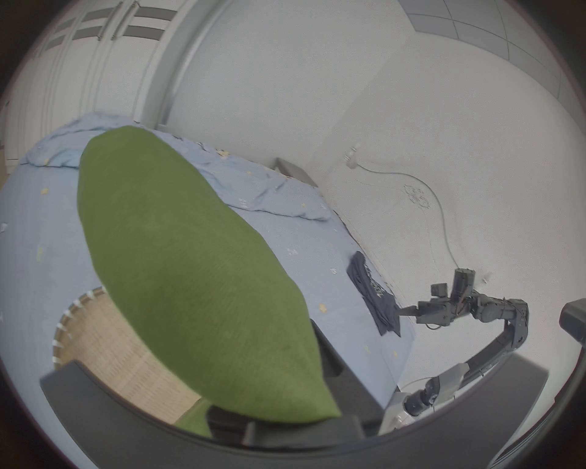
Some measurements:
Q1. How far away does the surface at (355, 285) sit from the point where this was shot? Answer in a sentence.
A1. In this image, the depth of the surface at (355, 285) is roughly 73.3 centimetres.

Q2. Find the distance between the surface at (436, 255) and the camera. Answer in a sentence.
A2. Seen from the camera, the surface at (436, 255) lies at a depth of 76.6 centimetres.

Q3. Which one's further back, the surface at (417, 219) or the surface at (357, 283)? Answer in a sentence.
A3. Given the surface at (417, 219) and the surface at (357, 283), the farther one from the lens is the surface at (417, 219).

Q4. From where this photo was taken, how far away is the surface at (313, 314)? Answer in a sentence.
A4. Relative to the camera, the surface at (313, 314) sits at a depth of 46.1 centimetres.

